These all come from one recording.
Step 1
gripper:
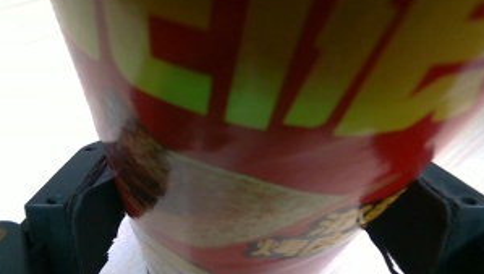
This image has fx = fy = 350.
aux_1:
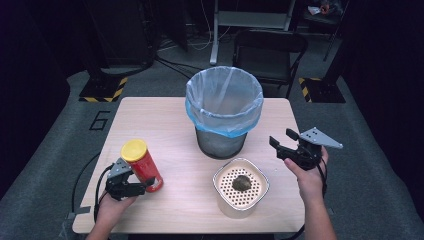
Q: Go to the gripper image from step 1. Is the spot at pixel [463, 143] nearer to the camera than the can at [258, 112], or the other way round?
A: can at [258, 112]
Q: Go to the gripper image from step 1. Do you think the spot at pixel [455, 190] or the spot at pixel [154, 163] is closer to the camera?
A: spot at pixel [154, 163]
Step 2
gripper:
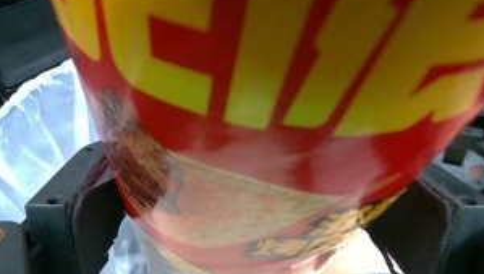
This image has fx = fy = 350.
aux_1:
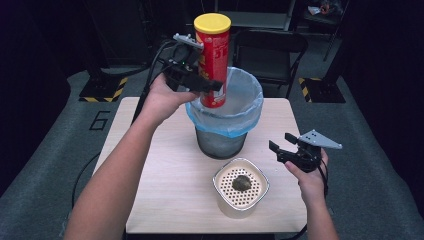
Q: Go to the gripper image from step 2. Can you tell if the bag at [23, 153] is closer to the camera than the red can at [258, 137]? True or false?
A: false
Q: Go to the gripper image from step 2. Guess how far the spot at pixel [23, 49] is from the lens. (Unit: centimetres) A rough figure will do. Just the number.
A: 100
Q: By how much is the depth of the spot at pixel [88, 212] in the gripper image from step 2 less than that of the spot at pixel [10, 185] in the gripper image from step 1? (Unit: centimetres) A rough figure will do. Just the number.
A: 10
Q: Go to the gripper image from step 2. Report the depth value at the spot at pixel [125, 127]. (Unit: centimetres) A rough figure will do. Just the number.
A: 5
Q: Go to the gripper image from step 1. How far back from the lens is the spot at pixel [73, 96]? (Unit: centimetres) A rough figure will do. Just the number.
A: 22
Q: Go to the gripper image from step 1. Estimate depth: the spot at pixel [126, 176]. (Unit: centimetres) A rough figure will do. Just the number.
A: 6
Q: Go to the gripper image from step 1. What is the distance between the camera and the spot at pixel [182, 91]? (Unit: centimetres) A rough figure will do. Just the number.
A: 4
